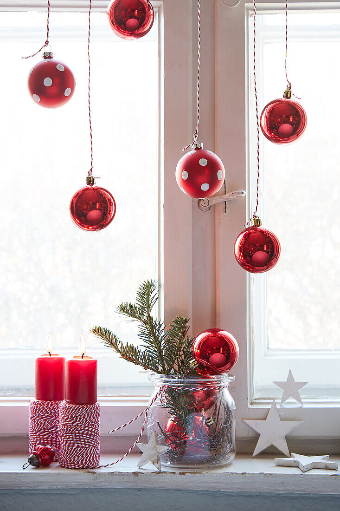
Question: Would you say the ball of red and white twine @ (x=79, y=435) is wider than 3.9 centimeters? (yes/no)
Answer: yes

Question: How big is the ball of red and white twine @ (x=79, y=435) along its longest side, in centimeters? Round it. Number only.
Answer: 8

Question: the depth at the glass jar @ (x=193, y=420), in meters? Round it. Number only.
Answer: 0.92

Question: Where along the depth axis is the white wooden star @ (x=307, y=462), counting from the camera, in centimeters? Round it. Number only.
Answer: 95

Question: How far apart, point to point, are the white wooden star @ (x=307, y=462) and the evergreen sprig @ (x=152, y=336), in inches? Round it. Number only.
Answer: 10

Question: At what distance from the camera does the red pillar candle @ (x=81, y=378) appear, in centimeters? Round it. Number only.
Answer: 94

